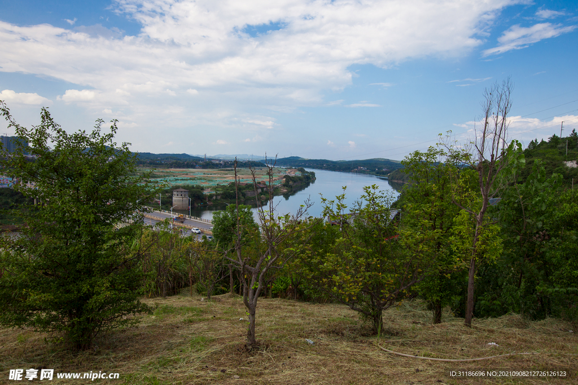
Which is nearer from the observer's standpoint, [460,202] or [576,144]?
[460,202]

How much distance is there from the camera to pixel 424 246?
5.10 m

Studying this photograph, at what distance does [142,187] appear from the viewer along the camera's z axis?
5395 mm

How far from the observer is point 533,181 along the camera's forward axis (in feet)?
26.7

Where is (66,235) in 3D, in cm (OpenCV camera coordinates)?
(-344, 67, 486)

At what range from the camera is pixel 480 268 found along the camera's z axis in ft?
28.5

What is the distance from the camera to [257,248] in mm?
11250

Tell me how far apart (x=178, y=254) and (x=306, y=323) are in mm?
6675

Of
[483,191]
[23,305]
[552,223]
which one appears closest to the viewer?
[23,305]

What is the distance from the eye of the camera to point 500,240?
6402mm

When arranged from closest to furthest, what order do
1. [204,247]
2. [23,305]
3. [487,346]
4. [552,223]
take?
[23,305], [487,346], [552,223], [204,247]

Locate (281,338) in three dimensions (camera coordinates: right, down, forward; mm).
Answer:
(-140, 2680, 5766)

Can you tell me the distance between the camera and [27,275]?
14.4 feet

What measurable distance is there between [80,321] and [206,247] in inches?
323

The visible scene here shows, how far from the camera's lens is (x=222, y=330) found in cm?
642

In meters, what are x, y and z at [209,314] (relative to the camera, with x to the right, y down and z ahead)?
(-2.02, 3.11, 8.02)

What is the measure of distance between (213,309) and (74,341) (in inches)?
154

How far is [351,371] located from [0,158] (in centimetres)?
604

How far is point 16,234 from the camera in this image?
504cm

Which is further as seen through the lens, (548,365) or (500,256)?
(500,256)

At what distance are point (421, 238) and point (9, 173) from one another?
6.52 m

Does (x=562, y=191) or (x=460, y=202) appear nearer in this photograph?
(x=460, y=202)

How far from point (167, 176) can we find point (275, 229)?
69.5 m
